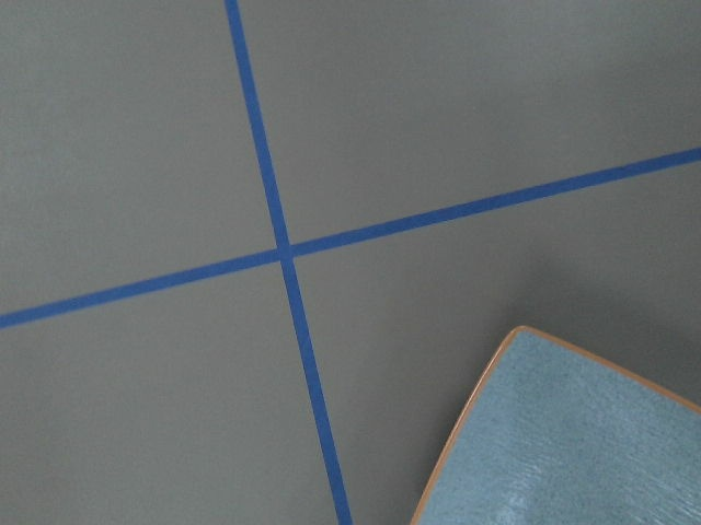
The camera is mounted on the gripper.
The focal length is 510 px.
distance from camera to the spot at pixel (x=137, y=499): 383 mm.
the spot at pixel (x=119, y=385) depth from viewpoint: 390 mm.
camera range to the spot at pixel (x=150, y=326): 393 mm.
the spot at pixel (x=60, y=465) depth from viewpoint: 386 mm.
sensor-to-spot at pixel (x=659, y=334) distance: 388 mm.
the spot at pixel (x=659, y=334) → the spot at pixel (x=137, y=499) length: 416 mm.
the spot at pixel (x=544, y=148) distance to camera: 400 mm.
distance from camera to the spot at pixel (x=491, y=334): 389 mm.
